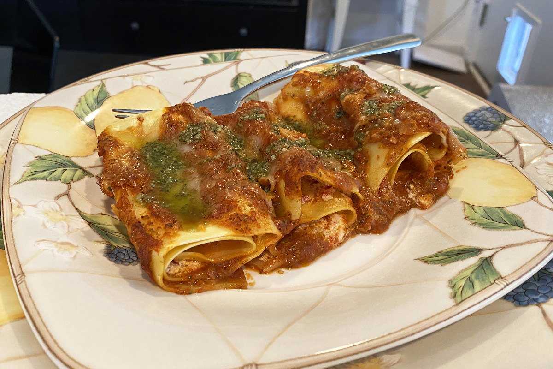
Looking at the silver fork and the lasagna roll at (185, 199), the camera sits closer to the lasagna roll.
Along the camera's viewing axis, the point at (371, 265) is 0.291 m out.
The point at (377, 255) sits 0.298 m from the camera.
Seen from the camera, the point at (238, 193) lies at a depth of 0.278 m.
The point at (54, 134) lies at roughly 0.328 m from the camera.
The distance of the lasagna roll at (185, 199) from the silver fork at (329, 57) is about 0.170 m.
